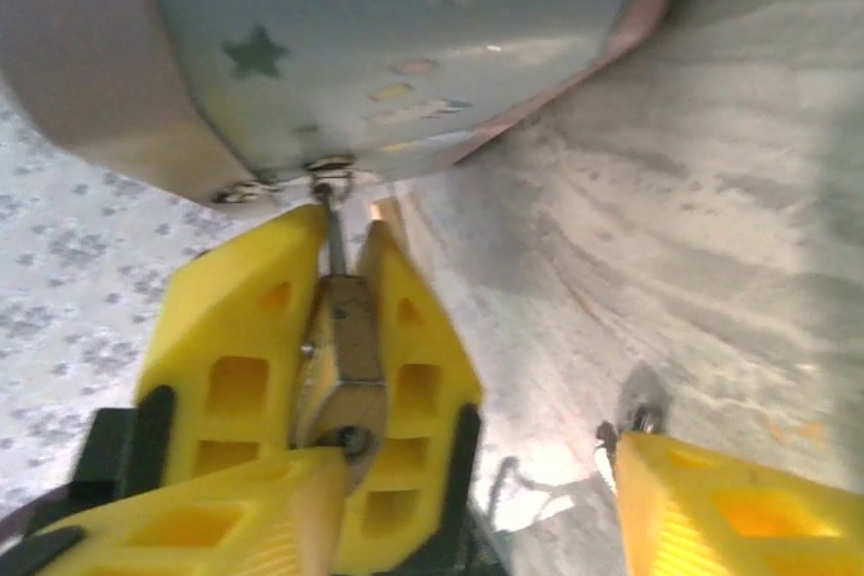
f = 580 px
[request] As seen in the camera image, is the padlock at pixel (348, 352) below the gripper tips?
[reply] No.
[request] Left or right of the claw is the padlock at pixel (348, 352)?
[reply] The padlock at pixel (348, 352)? left.
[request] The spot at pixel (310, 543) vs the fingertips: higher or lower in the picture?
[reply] In the picture, the spot at pixel (310, 543) appears lower than the fingertips.
